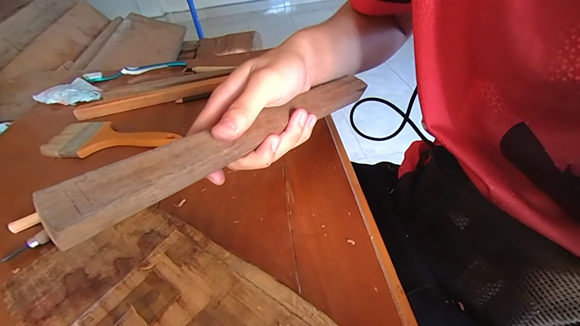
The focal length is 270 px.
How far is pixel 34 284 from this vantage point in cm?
18.6

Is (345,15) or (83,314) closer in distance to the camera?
(83,314)

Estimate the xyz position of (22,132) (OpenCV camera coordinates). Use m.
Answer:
(-0.441, -0.050, 0.448)

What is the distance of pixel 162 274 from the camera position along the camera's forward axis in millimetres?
184

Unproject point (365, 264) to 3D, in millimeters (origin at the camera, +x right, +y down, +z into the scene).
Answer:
(60, 81, 216)

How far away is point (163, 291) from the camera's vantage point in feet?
0.571

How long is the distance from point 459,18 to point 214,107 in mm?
212

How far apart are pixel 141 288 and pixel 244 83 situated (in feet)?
0.535

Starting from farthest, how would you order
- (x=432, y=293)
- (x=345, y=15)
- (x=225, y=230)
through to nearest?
(x=345, y=15) → (x=432, y=293) → (x=225, y=230)

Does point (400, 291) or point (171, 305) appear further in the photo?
point (400, 291)

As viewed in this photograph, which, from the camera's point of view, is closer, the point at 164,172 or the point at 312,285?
the point at 164,172

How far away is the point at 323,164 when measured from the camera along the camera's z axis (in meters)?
0.304

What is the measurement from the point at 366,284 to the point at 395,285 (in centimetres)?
2.2

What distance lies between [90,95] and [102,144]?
0.601 feet

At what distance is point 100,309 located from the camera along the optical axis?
0.563ft

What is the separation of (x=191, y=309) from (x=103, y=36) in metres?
1.487

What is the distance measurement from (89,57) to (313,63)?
1.309 metres

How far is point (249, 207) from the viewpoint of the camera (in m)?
0.270

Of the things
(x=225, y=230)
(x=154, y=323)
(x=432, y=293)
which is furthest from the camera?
(x=432, y=293)

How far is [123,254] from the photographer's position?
197 mm

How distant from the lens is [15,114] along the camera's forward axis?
0.767m

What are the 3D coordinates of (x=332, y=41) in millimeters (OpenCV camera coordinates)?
(47, -136, 303)

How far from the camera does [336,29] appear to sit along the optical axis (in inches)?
12.25
